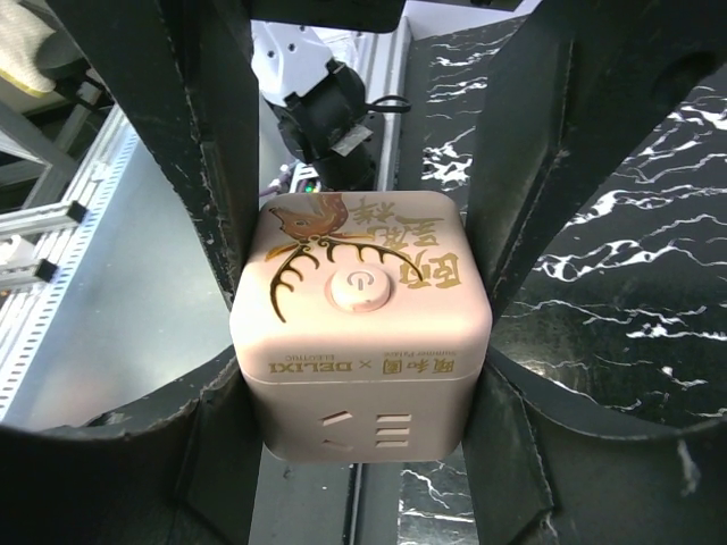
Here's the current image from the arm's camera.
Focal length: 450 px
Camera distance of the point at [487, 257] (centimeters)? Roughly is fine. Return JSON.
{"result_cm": 10}
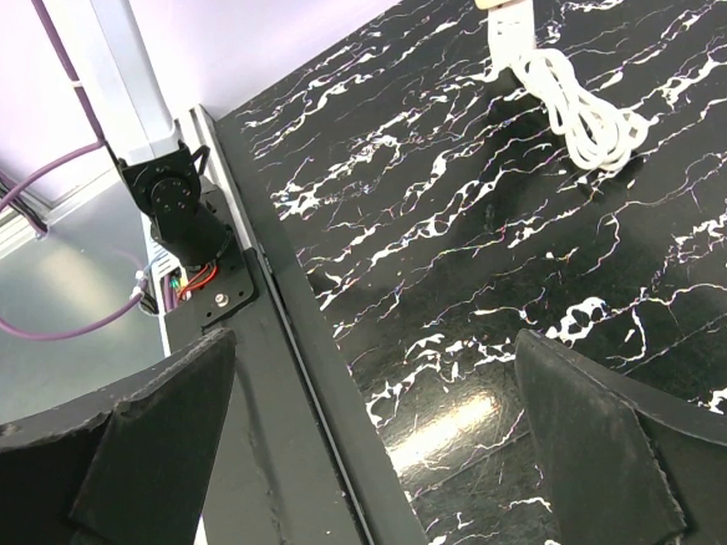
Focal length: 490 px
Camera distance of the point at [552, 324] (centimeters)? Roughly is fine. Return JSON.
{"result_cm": 37}
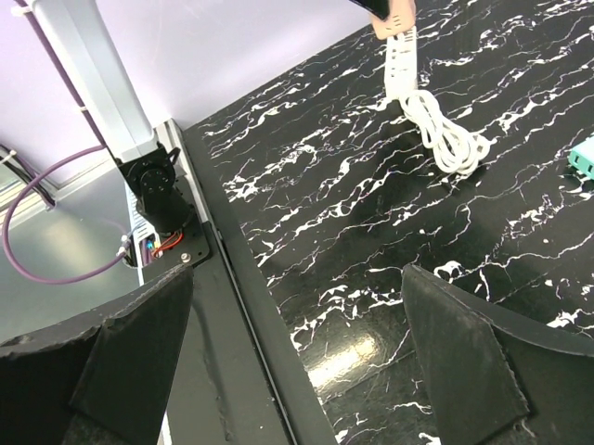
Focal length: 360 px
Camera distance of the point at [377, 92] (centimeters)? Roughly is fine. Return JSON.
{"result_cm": 61}
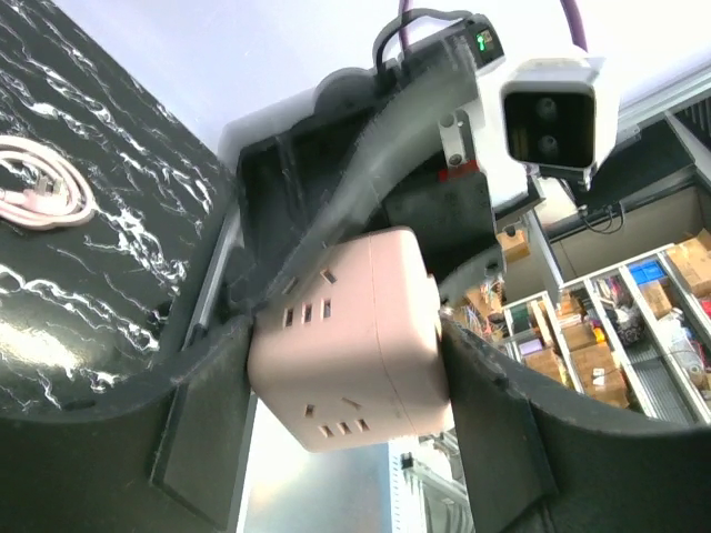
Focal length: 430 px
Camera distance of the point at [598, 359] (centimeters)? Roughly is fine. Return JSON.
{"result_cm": 373}
